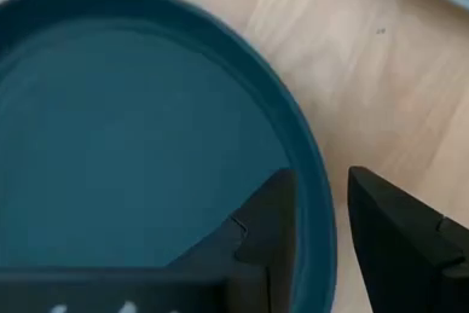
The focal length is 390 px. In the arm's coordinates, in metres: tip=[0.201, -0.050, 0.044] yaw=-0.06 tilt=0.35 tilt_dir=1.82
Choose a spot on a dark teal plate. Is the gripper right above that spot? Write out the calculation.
Dark teal plate: pixel (86, 164)
Spot straight below the gripper: (321, 167)
Offset right in the image ≈ -0.106 m
Offset up in the image ≈ -0.001 m
Image right, in the arm's axes = (cos(yaw), sin(yaw)) = (cos(-0.06), sin(-0.06)) = (0.998, -0.060)
Image up, in the arm's axes = (-sin(yaw), cos(yaw)) = (0.060, 0.998)
Move = offset right × image right + offset up × image up = -0.106 × (0.998, -0.060) + (-0.001) × (0.060, 0.998) = (-0.106, 0.005) m
Target = tip + move = (0.201, -0.050) + (-0.106, 0.005) = (0.095, -0.045) m
Distance to move = √((-0.106)² + 0.005²) = 0.106 m
Lined up (within 0.02 m)? 0.106 ≥ 0.02, so no
